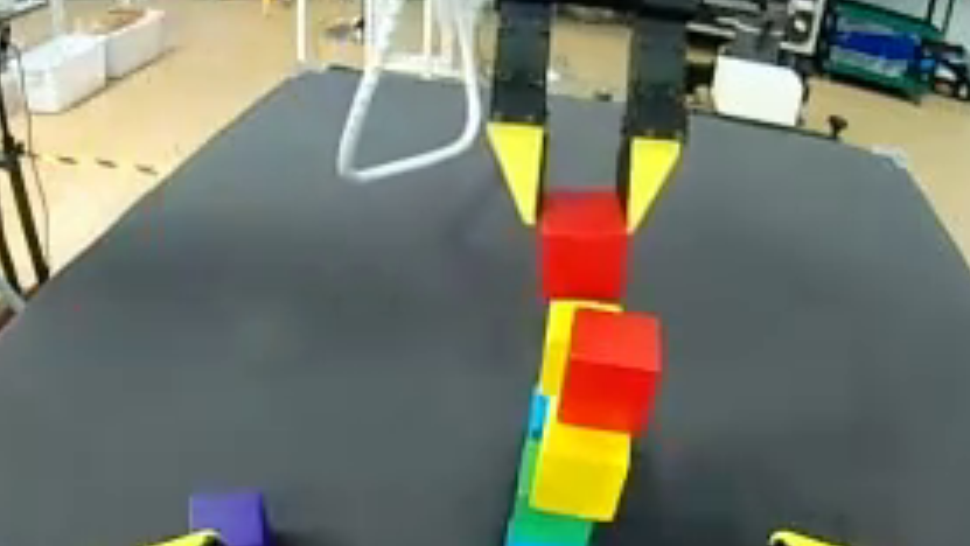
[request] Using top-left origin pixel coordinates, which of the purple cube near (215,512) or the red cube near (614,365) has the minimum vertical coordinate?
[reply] the red cube
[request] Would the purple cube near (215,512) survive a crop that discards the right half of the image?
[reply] yes
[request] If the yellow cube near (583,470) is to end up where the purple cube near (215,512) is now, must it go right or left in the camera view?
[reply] left
